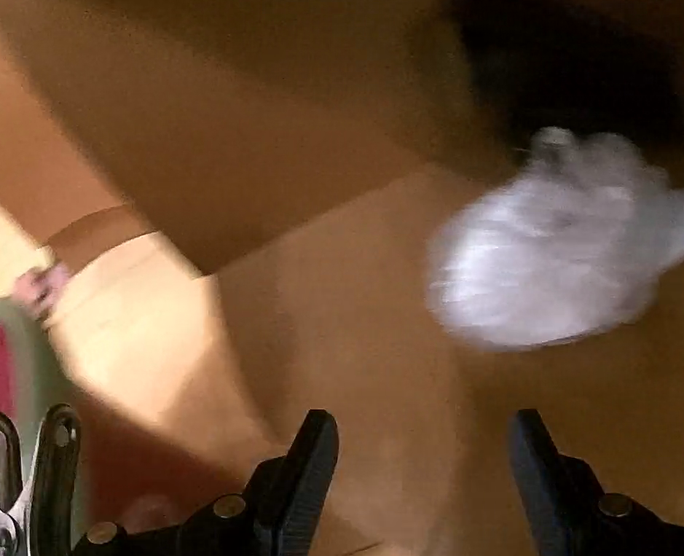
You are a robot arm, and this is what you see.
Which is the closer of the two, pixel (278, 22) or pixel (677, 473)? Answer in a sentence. When pixel (278, 22) and pixel (677, 473) are compared by distance to the camera, the closer is pixel (677, 473).
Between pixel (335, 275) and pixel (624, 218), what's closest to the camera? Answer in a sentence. In the depth comparison of pixel (335, 275) and pixel (624, 218), the closer one is pixel (624, 218).
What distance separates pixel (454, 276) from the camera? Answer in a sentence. The distance between the camera and pixel (454, 276) comes out to 23.8cm.
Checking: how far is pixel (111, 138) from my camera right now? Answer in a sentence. The estimated depth of pixel (111, 138) from the camera is 26.4cm.
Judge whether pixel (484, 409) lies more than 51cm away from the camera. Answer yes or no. no
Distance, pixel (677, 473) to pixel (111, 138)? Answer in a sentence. The estimated distance from pixel (111, 138) to pixel (677, 473) is 37.5cm.
